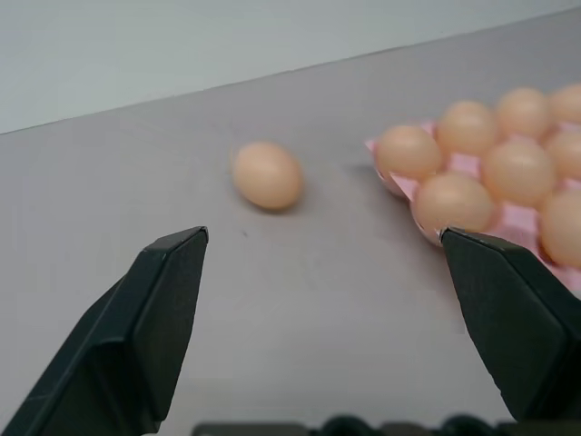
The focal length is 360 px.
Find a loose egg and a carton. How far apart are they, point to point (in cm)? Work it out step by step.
Loose egg: pixel (267, 175), depth ~ 20.8 cm
Carton: pixel (404, 186), depth ~ 20.9 cm
Gap across the image ~ 8.0 cm
Depth gap = 20.9 - 20.8 = 0.1 cm
Total distance = sqrt(gap across the image**2 + depth gap**2) = sqrt(8.0**2 + 0.1**2) = 8.0 cm
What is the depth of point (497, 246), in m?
0.079
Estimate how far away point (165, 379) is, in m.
0.072
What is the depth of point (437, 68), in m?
0.359
